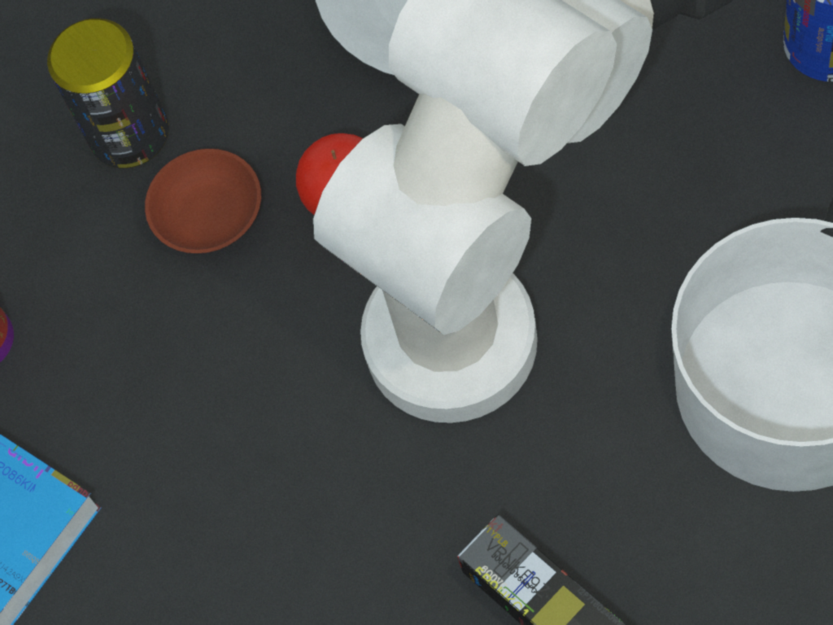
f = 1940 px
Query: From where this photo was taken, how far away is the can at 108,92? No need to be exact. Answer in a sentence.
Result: It's 1.4m away.
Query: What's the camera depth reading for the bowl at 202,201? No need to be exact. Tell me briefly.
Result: About 1.5m.
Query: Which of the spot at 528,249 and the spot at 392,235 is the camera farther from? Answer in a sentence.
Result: I'd go with the spot at 528,249.
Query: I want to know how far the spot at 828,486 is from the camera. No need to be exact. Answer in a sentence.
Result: It's about 1.4m away.
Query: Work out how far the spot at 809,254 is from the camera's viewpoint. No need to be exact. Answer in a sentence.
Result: I'd say 1.4m.
